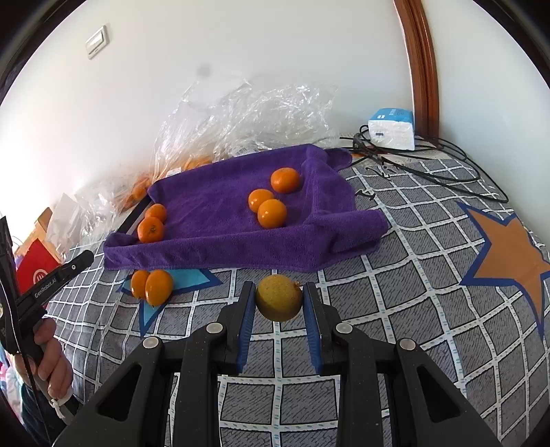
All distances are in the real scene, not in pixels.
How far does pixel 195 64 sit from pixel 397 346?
22.79 inches

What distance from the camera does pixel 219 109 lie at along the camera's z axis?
1.315 feet

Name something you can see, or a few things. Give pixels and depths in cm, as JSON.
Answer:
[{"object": "yellow fruit", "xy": [278, 302], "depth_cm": 10.1}, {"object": "purple towel", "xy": [220, 210], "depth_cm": 29.6}]

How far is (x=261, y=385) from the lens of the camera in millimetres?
124

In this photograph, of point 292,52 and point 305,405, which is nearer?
point 305,405

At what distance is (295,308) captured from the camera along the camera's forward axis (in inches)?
4.08

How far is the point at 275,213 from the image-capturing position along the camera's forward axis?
0.226 metres

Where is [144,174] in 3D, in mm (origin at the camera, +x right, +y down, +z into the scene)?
(-354, -157, 458)

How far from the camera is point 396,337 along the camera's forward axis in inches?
4.79

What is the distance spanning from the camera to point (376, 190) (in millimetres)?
247

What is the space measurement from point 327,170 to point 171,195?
1.004 feet

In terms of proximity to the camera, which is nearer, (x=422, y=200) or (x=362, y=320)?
(x=362, y=320)

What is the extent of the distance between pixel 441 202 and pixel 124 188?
600mm

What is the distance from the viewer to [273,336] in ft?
0.501

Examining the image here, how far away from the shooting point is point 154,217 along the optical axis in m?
0.270

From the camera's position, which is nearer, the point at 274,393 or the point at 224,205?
the point at 274,393

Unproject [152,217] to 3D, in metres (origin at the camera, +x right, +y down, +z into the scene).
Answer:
(-0.184, -0.024, 0.268)

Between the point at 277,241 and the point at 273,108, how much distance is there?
1.035 ft
